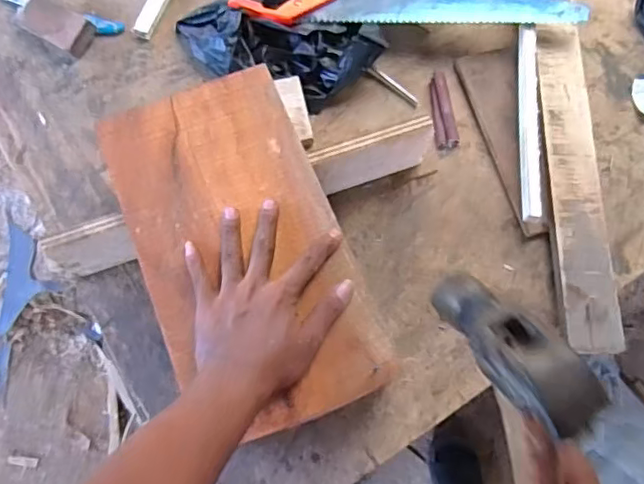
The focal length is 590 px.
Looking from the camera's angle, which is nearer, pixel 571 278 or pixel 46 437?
pixel 571 278

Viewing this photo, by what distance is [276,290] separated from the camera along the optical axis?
1.711 ft

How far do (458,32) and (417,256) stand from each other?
333mm

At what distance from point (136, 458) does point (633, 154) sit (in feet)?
2.244

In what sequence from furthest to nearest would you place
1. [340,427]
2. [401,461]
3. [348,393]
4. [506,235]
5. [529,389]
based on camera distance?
[401,461]
[506,235]
[340,427]
[348,393]
[529,389]

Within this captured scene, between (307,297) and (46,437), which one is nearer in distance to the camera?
(307,297)

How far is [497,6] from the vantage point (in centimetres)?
74.6

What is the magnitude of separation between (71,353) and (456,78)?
1.163 metres

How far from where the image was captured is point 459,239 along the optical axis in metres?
0.696

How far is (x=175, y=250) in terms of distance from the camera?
0.565 metres

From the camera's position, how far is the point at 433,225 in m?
0.699

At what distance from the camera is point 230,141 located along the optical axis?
607 millimetres

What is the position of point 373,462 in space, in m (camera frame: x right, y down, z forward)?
(0.053, 0.227, 0.606)

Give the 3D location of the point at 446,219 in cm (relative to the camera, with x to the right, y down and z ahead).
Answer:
(14.9, -2.7, 70.2)

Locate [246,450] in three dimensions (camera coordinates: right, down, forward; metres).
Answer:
(-0.078, 0.214, 0.604)

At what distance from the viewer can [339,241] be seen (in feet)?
1.851

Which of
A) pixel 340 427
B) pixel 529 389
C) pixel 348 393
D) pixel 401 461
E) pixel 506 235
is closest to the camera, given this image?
pixel 529 389

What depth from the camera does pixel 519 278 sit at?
2.231ft

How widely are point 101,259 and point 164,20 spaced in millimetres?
343

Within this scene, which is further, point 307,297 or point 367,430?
point 367,430

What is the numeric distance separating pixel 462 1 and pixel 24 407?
128.4 centimetres

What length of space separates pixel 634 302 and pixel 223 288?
1.288 metres

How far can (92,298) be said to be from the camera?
0.654 metres
